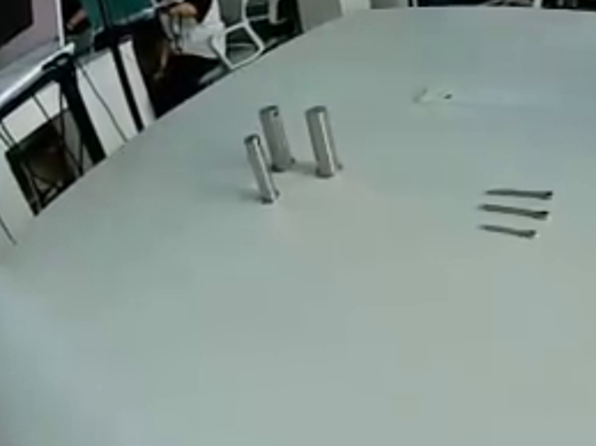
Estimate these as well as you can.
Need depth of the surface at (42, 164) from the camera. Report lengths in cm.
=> The depth is 266.2 cm.
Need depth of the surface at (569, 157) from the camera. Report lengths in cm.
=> The depth is 38.9 cm.
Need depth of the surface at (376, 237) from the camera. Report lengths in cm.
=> The depth is 36.4 cm.
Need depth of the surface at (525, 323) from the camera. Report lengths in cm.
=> The depth is 25.6 cm.
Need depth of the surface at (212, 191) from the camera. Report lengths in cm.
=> The depth is 50.8 cm.
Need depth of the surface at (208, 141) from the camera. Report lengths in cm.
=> The depth is 63.8 cm.
